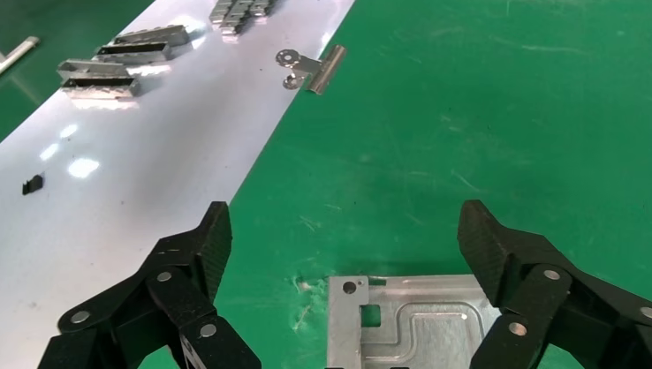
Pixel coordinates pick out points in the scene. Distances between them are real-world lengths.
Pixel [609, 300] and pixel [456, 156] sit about 224 millimeters from each other.
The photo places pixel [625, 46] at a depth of 372 millimeters.
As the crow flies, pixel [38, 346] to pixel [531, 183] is 497 millimeters.
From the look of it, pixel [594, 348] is 100 millimeters from the camera.
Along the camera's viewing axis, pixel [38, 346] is 389 millimeters out.
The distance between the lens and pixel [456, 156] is 314 millimeters.
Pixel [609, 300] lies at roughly 99 millimeters from the camera.
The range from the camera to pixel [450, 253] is 265 millimeters.
